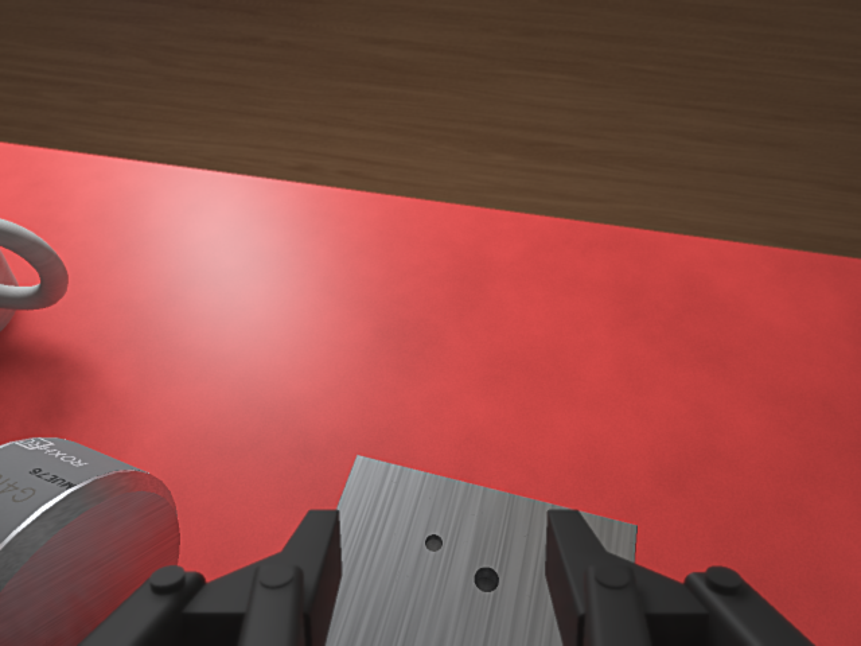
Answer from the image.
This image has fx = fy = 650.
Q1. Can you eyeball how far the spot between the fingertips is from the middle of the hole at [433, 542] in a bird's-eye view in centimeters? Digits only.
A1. 3

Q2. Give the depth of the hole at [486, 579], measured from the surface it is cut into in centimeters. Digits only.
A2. 1

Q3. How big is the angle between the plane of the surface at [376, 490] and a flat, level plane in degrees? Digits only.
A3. 0

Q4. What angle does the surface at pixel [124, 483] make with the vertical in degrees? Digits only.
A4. 24

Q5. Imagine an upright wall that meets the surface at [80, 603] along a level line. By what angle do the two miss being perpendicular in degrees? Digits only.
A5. 90

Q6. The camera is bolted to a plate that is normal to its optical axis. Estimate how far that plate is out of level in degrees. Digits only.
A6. 40

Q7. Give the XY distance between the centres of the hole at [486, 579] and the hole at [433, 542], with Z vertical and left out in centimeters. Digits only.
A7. 2

